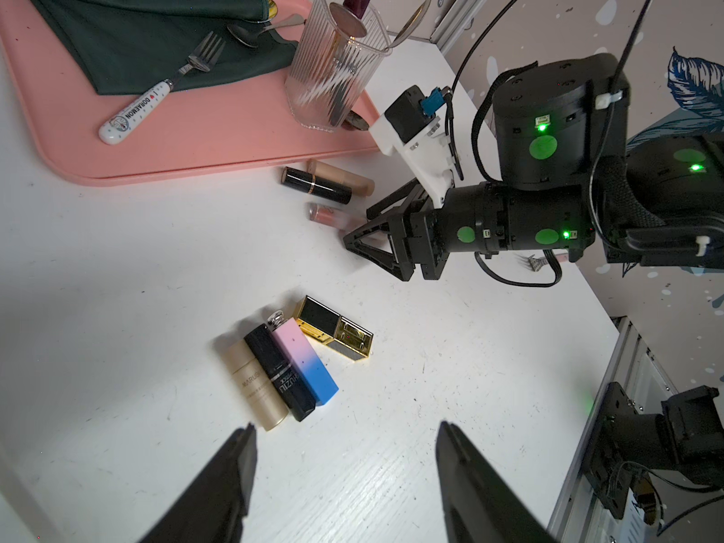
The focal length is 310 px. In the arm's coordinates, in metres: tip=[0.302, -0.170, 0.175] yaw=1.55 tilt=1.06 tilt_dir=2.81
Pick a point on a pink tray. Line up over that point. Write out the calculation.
Pink tray: pixel (197, 138)
Going straight down, the gripper lands at: (237, 444)
Error right in the picture ≈ -0.082 m
Error up in the picture ≈ 0.243 m
Picture right, in the arm's axes = (cos(yaw), sin(yaw)) = (cos(1.55), sin(1.55)) = (0.021, 1.000)
Picture up, in the arm's axes = (-sin(yaw), cos(yaw)) = (-1.000, 0.021)
Move = error right · picture right + error up · picture up = -0.082 · (0.021, 1.000) + 0.243 · (-1.000, 0.021) = (-0.245, -0.077) m
Goal = tip + move = (0.302, -0.170) + (-0.245, -0.077) = (0.057, -0.247) m
Distance to move = √((-0.245)² + (-0.077)²) = 0.257 m
Lined up before the move (within 0.02 m)? 0.257 ≥ 0.02, so no
